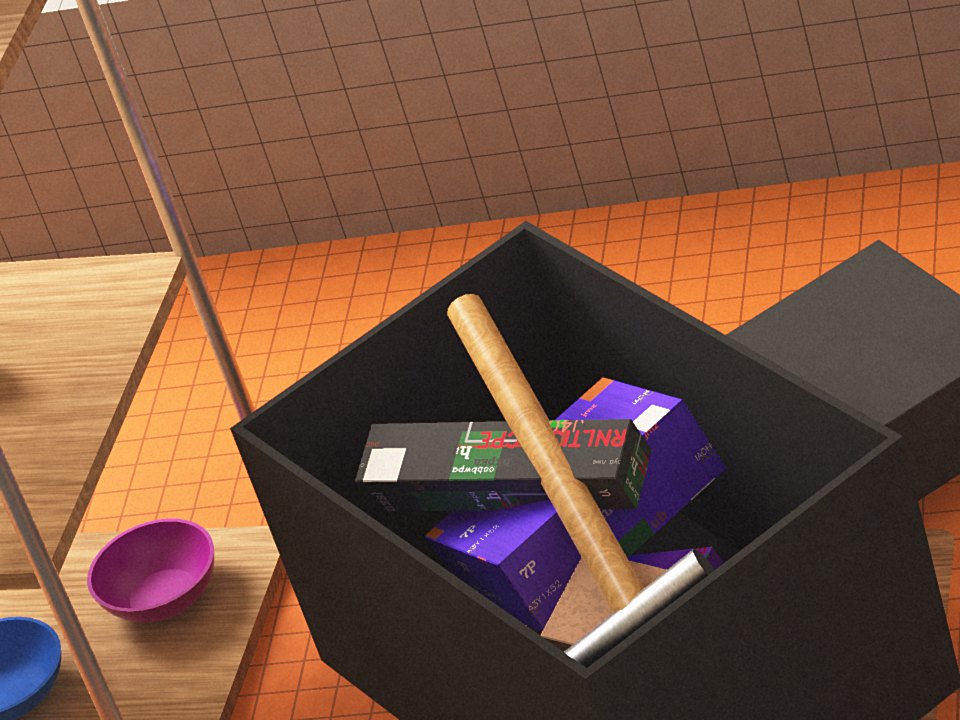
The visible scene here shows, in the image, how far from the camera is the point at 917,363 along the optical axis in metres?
2.503

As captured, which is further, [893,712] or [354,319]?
[354,319]

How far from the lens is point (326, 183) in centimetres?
288.7

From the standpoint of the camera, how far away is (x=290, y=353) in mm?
2825

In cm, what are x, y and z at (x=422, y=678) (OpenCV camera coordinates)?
(-3.8, 20.9, 238.7)

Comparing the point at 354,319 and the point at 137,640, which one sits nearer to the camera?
the point at 137,640

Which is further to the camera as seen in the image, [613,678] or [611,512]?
[611,512]

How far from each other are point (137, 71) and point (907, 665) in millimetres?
855

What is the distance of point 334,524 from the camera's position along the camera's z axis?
2351mm

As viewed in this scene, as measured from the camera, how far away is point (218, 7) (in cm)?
278.7

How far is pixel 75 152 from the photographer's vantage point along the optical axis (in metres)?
2.898

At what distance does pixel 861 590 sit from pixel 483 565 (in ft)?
0.821

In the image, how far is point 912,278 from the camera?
8.446 ft

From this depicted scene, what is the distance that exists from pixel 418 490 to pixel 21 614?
15.72 inches

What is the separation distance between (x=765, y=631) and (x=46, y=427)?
49.6 cm

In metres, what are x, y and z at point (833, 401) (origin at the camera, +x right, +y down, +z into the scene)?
(0.221, 0.026, 2.276)

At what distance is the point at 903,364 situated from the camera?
250.6 centimetres

